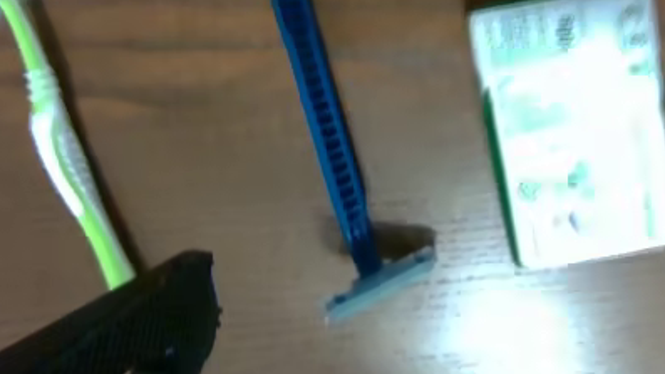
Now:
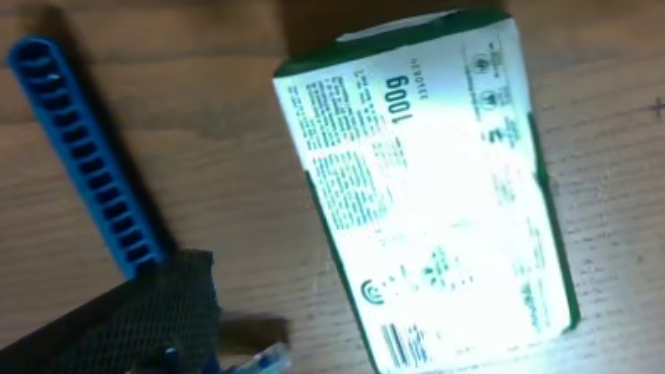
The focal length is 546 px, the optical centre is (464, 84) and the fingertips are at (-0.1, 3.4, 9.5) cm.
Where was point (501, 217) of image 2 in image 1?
[633, 137]
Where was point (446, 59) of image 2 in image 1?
[603, 5]
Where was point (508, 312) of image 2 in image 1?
[629, 219]
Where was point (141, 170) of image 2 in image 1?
[342, 95]
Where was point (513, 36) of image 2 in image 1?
out of view
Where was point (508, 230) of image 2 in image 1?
[637, 149]
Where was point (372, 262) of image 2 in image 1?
[528, 167]
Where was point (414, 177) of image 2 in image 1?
[571, 97]
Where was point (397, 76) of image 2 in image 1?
[567, 16]
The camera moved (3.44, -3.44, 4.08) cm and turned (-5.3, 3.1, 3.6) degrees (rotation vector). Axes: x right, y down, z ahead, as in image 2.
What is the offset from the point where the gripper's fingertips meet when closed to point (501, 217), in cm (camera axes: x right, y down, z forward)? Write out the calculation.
Match in image 1: (633, 137)
Lens distortion: small
Corrected for the turn = (633, 137) rotated by (5.3, -3.1, -3.6) degrees = (602, 76)
Disparity in y = 76 - 217 = -141 px
Pixels from centre = 76 - 84 = -8 px
Depth = (focal length * move down - pixels from centre * move ahead) / disparity = (546 * (-3.44) - (-8) * 4.08) / (-141) = (-1878.24 - (-32.64)) / (-141) = -1845.6 / (-141) = 13.1 cm
Right of the camera = (x - centre x) * depth / focal length = (501 - 464) * 13.1 / 546 = 0.9 cm
Down from the camera = (y - centre y) * depth / focal length = (217 - 84) * 13.1 / 546 = 3.2 cm
Offset = (right, down, depth) - fingertips = (0.9, 3.2, 13.1) - (-0.1, 3.4, 9.5) = (1.0, -0.2, 3.6) cm
Between the fingers? no
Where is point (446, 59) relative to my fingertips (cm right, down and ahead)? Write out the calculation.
Match in image 1: (603, 5)
Lens distortion: small
Corrected for the turn = (603, 5) rotated by (5.3, -3.1, -3.6) degrees = (567, -54)
Disparity in x = 567 - 446 = 121 px
Pixels from centre = 567 - 464 = 103 px
Depth = (focal length * move right - pixels from centre * move ahead) / disparity = (546 * 3.44 - 103 * 4.08) / 121 = (1878.24 - 420.24) / 121 = 1458 / 121 = 12.0 cm
Right of the camera = (x - centre x) * depth / focal length = (446 - 464) * 12.0 / 546 = -0.4 cm
Down from the camera = (y - centre y) * depth / focal length = (59 - 84) * 12.0 / 546 = -0.5 cm
Offset = (right, down, depth) - fingertips = (-0.4, -0.5, 12.0) - (-0.1, 3.4, 9.5) = (-0.3, -3.9, 2.5) cm
Between the fingers? no
